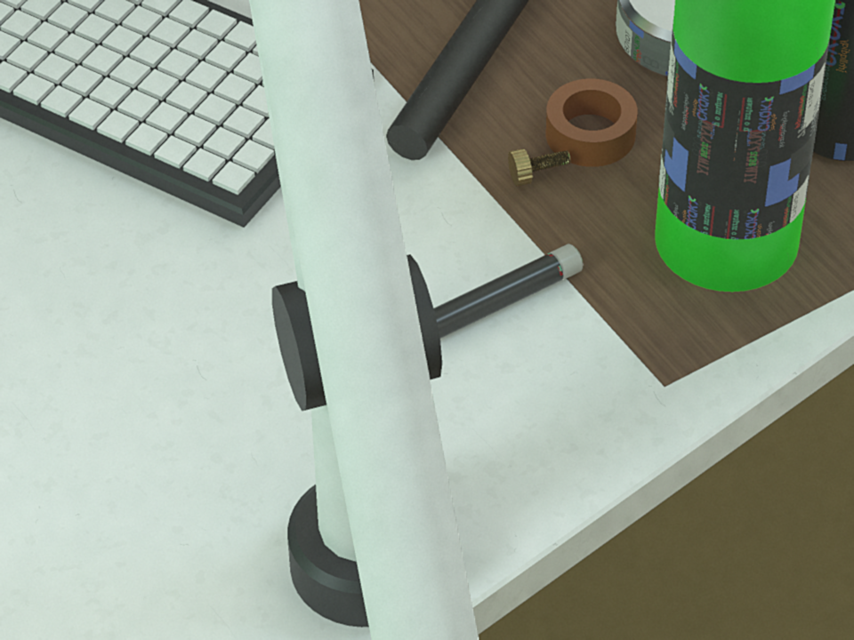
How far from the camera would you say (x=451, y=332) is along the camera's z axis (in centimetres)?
132.9

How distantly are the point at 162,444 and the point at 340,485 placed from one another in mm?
160

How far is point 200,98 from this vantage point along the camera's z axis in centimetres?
142.8

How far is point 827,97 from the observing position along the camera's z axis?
4.526 feet

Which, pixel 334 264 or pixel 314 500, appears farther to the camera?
pixel 314 500

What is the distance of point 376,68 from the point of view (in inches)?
57.73

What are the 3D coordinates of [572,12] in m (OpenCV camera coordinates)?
(0.084, -0.177, 1.496)

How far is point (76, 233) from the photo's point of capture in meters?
1.385

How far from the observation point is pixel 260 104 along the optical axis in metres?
1.424

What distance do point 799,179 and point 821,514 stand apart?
779 millimetres

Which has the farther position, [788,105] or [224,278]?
[224,278]

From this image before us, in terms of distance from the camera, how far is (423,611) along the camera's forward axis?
102.1 centimetres

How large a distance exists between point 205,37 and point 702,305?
0.326 meters

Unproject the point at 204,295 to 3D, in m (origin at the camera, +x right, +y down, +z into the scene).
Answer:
(-0.116, -0.013, 1.355)

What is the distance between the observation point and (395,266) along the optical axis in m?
1.022

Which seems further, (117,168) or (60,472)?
(117,168)

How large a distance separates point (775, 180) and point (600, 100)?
0.165 metres
